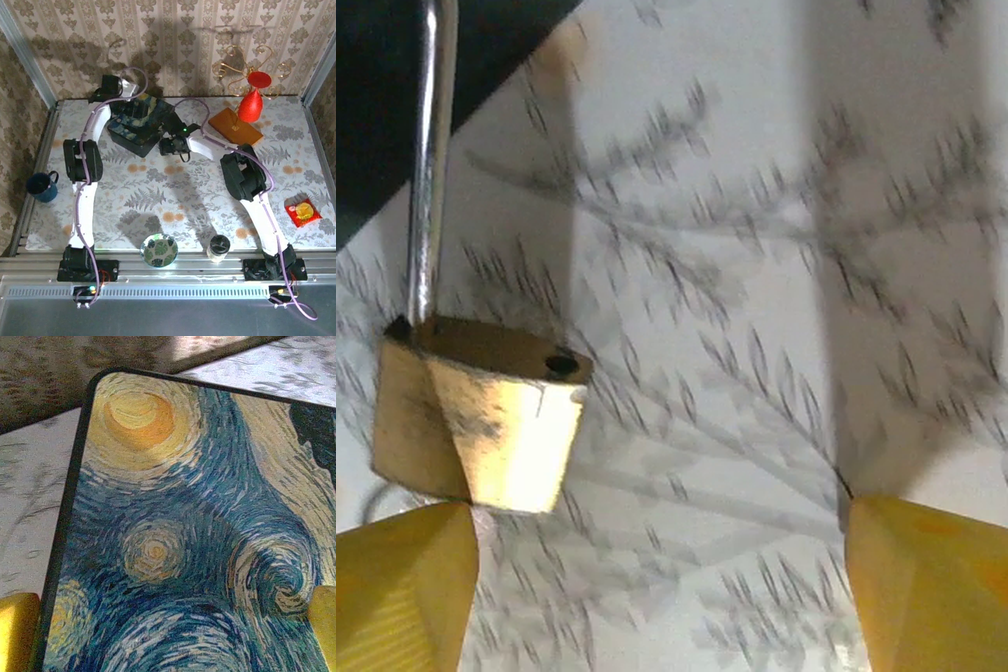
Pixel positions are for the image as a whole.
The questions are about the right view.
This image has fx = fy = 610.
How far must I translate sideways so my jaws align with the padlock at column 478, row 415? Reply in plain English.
Roughly 27 mm to the left.
